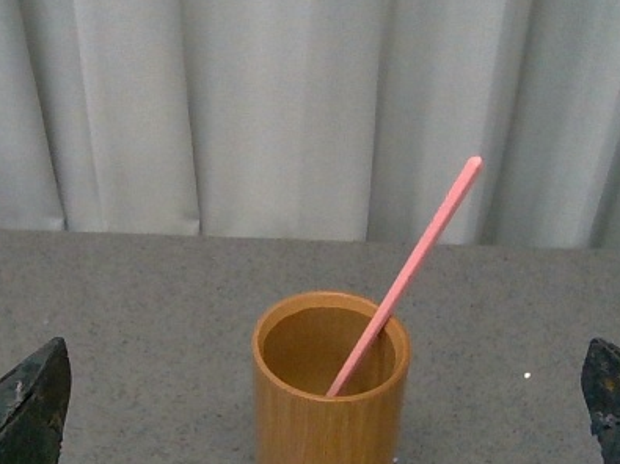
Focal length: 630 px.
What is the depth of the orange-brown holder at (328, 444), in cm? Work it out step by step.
True size ≈ 7.3 cm
Edge pixels: (256, 424), (397, 424)
Apparent size = 397 - 256 = 141 px
Depth = focal length · true size / apparent size = 630 · 7.3 / 141 = 32.6 cm
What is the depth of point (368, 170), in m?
0.610
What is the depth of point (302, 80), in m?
0.548
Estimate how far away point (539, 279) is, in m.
0.575
